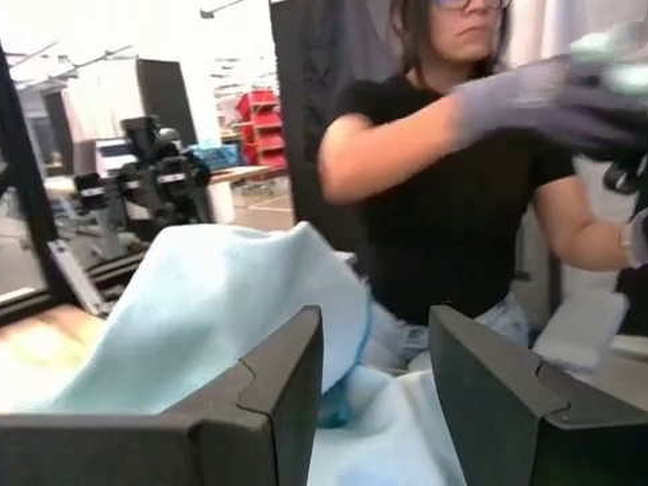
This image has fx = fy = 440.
person pixel - (469,162)
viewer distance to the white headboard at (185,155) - not in view
